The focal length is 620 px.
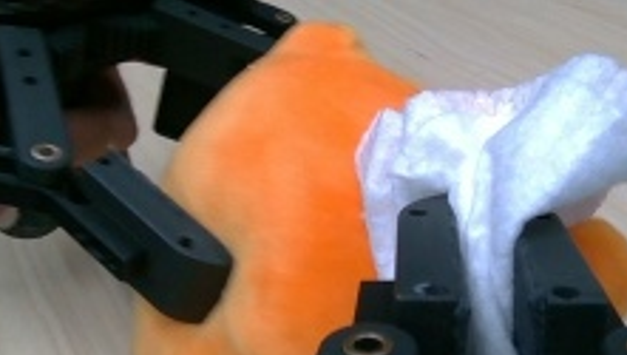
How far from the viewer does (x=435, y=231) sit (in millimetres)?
86

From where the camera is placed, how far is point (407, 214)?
91mm

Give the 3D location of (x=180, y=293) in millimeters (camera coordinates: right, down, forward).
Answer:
(-27, 24, 131)

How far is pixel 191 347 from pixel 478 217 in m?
0.066

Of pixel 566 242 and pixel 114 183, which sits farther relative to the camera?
pixel 114 183

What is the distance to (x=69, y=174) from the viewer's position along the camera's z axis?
0.469 ft

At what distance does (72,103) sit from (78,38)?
31mm

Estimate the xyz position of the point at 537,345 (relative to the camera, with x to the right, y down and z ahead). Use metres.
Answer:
(0.027, 0.021, 0.072)

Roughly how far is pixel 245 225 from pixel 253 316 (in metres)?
0.019

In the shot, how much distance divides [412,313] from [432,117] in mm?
47

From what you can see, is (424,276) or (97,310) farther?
(97,310)

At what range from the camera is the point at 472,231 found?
9.1cm

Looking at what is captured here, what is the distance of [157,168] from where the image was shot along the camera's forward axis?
34.9 centimetres

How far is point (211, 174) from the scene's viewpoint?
0.128 m

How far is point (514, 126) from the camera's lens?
0.095 m

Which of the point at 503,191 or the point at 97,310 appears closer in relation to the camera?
the point at 503,191

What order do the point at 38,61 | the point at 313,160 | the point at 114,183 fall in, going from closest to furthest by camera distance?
the point at 313,160 → the point at 114,183 → the point at 38,61

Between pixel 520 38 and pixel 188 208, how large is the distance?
0.354 metres

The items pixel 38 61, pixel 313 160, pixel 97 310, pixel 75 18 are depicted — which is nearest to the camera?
pixel 313 160

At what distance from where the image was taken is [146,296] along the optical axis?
14.1cm

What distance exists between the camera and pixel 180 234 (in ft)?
0.434

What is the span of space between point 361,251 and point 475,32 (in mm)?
367

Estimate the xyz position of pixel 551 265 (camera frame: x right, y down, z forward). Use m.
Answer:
(0.031, 0.012, 0.077)
